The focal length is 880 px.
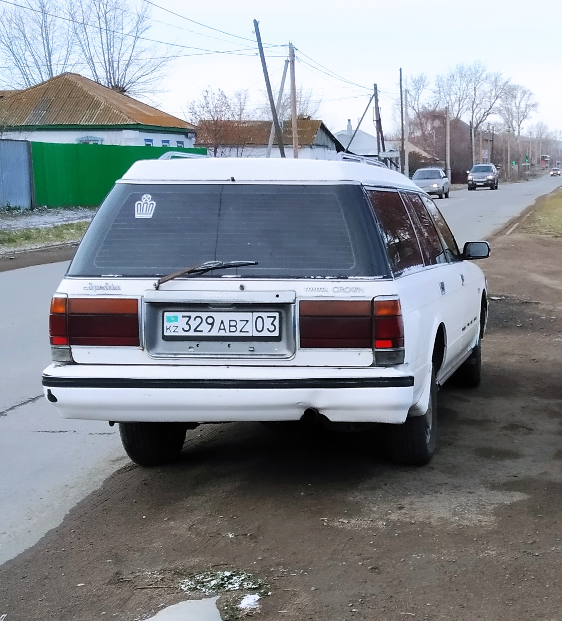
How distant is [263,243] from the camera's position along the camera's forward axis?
4203 mm

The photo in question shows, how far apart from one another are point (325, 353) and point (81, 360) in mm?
1184

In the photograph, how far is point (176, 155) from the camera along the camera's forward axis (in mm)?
5426

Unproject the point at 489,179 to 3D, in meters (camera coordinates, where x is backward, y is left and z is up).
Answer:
(-54.75, -12.98, 8.17)

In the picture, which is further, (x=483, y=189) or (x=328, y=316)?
(x=483, y=189)

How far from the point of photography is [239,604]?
128 inches

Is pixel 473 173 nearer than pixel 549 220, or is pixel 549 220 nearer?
pixel 549 220

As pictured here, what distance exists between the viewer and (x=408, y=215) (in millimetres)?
5105

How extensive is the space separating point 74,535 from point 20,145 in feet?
82.6

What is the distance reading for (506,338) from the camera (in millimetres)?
9023

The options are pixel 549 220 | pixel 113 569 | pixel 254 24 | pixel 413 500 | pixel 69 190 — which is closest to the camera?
pixel 113 569

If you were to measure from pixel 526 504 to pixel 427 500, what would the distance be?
47 centimetres

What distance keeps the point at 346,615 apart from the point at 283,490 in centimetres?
142

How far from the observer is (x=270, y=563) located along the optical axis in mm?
3607

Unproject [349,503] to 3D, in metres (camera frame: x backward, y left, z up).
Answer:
(-4.29, -0.34, -0.94)

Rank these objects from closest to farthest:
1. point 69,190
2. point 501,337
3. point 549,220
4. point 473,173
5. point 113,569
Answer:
point 113,569 → point 501,337 → point 549,220 → point 69,190 → point 473,173

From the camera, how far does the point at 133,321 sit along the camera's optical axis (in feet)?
13.6

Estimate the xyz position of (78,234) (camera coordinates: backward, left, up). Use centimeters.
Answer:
(-2392, 551, 207)

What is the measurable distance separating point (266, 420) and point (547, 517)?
1.37 metres

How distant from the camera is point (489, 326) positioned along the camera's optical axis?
970 cm

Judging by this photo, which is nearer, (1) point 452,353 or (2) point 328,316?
(2) point 328,316

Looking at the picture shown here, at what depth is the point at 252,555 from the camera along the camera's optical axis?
3691mm

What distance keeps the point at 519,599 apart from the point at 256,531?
4.07 ft
